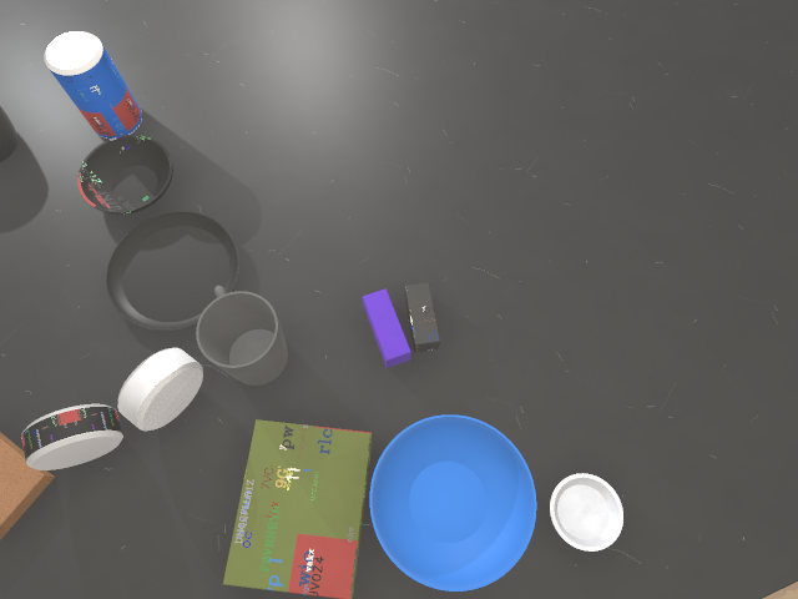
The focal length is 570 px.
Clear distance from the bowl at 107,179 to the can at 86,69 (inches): 0.8 inches
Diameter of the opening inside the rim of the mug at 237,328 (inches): 2.9 inches
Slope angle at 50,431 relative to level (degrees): 1 degree
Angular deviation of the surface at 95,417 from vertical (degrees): 36 degrees
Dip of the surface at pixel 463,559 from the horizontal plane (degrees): 38 degrees
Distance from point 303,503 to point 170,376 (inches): 7.1 inches
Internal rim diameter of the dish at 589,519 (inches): 2.6 inches
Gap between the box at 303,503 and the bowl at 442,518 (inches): 0.5 inches
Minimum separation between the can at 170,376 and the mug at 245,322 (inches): 0.6 inches
